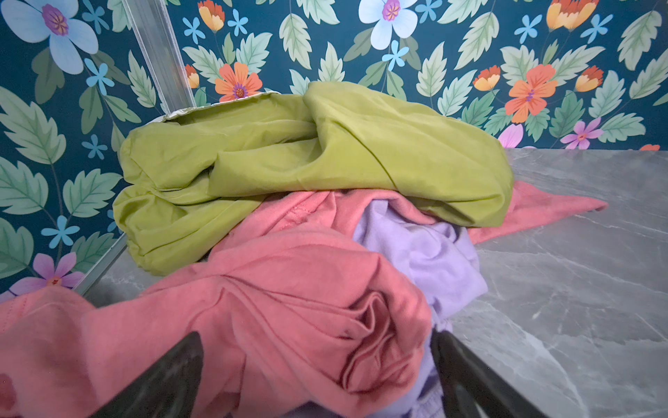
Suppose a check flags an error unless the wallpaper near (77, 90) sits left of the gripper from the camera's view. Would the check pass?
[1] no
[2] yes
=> 2
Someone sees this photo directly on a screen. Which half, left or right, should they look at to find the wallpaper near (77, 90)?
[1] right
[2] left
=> 2
